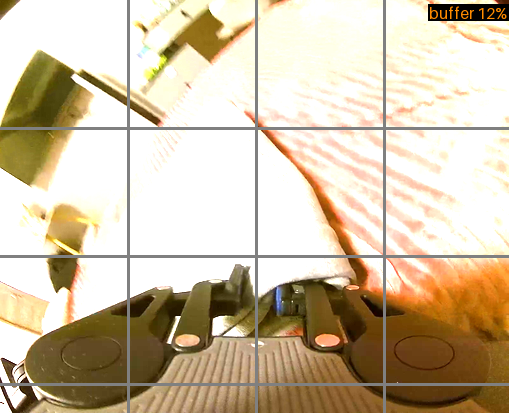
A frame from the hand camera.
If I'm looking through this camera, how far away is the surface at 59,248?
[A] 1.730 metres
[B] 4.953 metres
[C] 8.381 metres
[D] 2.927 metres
A
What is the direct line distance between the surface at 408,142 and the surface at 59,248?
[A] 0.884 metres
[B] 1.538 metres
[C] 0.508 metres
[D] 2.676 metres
D
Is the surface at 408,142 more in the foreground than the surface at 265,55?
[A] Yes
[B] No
A
